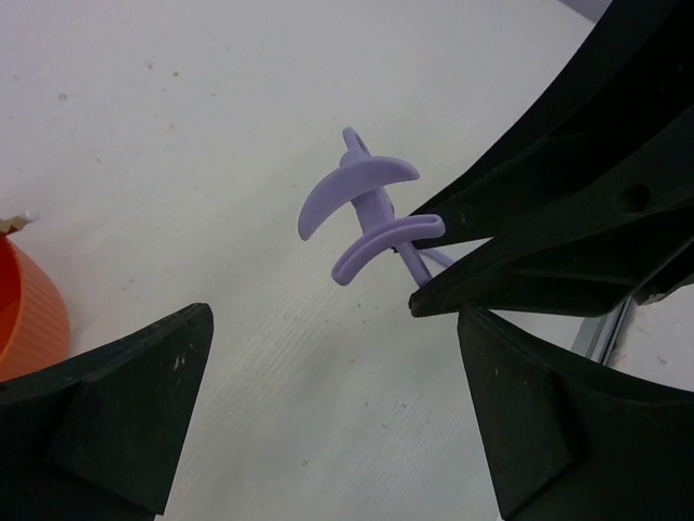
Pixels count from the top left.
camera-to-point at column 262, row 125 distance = 43.9 cm
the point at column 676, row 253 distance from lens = 13.2 cm
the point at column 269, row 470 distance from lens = 31.2 cm
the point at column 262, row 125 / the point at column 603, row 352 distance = 40.7 cm
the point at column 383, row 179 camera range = 14.4 cm
